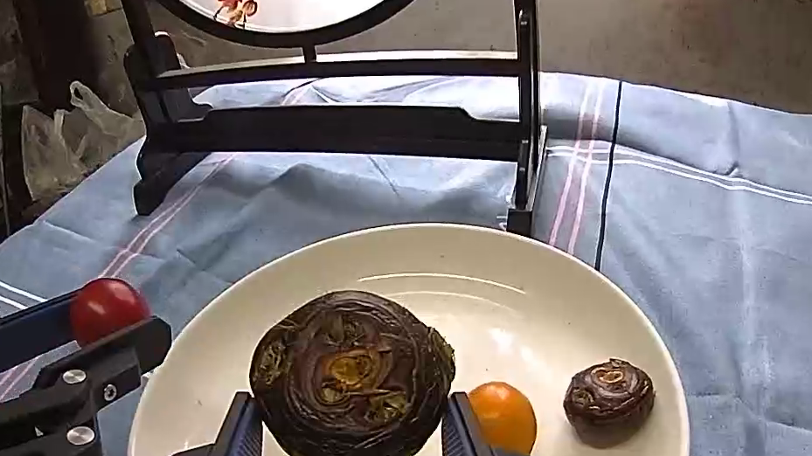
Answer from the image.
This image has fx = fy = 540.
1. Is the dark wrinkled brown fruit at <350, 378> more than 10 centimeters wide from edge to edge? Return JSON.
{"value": false}
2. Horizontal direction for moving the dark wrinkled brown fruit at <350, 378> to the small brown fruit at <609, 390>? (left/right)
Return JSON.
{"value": "right"}
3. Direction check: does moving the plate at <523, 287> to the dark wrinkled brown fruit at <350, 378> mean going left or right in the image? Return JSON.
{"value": "left"}
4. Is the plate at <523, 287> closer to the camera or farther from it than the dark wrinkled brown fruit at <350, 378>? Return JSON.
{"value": "farther"}
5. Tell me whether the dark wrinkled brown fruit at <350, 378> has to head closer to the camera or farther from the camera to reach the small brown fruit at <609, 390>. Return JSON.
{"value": "farther"}
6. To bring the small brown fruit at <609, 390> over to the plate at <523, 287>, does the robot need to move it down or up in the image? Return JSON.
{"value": "up"}
